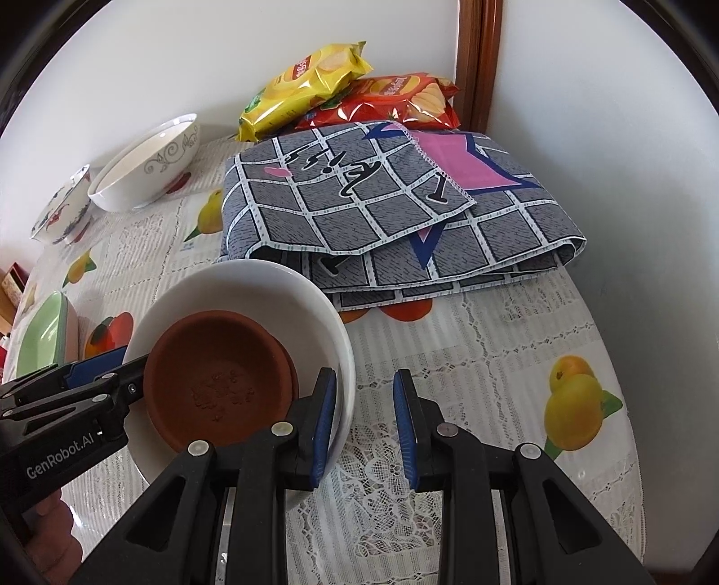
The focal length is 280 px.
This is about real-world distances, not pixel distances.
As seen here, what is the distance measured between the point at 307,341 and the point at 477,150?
21.6 centimetres

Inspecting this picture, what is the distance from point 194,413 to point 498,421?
0.537 ft

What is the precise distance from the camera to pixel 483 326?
170mm

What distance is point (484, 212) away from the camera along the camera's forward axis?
18.1cm

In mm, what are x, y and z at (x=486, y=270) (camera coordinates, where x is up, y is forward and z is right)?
(23, 162, 76)

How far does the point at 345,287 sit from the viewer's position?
0.163 meters

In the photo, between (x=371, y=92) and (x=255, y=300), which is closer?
(x=255, y=300)

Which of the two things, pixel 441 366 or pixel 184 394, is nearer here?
pixel 184 394

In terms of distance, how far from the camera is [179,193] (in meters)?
0.273

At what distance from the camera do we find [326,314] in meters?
0.112

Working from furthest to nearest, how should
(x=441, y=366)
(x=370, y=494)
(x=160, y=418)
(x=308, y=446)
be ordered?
1. (x=441, y=366)
2. (x=370, y=494)
3. (x=160, y=418)
4. (x=308, y=446)

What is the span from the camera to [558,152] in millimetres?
264

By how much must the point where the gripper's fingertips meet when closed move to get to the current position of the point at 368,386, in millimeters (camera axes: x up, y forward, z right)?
(-9, 25, 1)

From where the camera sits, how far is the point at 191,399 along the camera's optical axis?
0.109 m

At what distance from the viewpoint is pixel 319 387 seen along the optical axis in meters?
0.095

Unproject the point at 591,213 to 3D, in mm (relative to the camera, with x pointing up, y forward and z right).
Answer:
(118, 247, 283)

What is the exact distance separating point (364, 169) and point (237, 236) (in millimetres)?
120

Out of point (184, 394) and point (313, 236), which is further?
point (313, 236)

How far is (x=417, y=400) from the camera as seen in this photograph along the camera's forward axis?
0.301 feet

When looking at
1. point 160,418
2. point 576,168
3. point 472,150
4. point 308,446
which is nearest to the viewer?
point 308,446

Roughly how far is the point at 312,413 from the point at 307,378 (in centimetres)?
4.2

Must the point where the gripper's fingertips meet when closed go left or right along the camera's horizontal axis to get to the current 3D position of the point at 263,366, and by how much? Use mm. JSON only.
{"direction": "left", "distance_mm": 48}

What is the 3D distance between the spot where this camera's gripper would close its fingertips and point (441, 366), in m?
0.052

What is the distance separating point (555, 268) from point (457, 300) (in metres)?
0.080

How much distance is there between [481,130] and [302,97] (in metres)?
0.341

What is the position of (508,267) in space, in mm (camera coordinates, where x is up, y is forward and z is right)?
(27, 170, 98)

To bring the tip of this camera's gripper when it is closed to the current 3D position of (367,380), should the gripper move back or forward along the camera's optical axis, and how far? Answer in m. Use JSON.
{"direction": "forward", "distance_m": 0.026}
